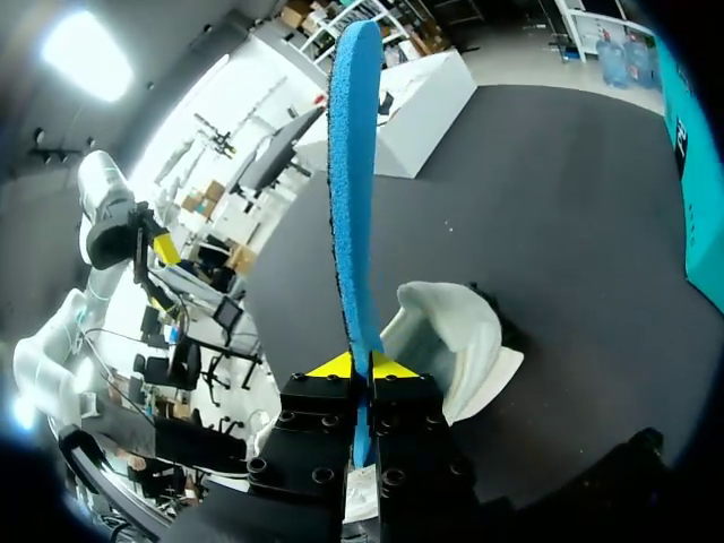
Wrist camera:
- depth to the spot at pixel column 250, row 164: 209 centimeters
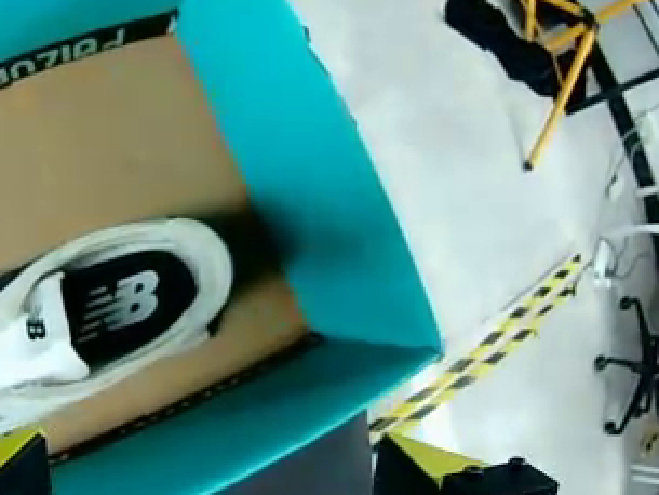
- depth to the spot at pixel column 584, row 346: 179 centimeters
